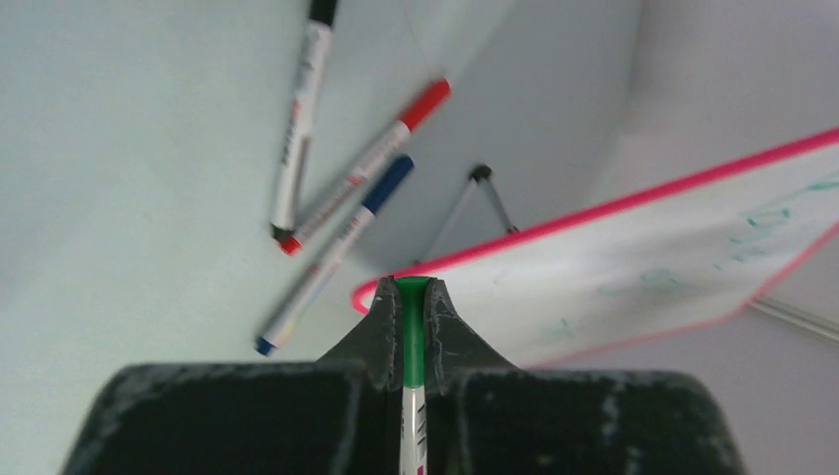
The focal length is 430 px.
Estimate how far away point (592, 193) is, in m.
0.704
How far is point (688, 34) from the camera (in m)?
0.528
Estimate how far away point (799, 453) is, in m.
0.717
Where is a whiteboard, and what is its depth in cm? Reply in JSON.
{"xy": [648, 266], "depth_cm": 28.3}
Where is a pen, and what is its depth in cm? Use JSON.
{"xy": [322, 269], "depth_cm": 23.9}
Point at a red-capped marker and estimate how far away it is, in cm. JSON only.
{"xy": [371, 162], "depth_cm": 23.5}
